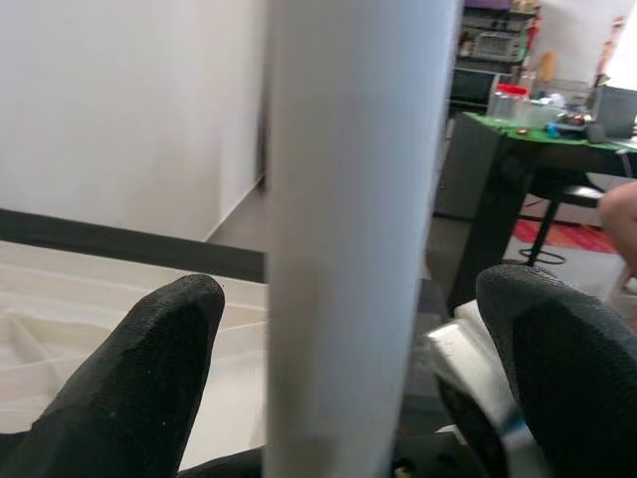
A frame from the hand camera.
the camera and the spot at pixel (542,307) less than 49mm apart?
No

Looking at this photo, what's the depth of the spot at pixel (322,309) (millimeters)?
82

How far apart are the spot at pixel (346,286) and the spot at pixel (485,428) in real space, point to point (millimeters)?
56

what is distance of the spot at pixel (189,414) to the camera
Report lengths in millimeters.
77

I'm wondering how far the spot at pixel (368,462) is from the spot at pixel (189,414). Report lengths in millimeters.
40

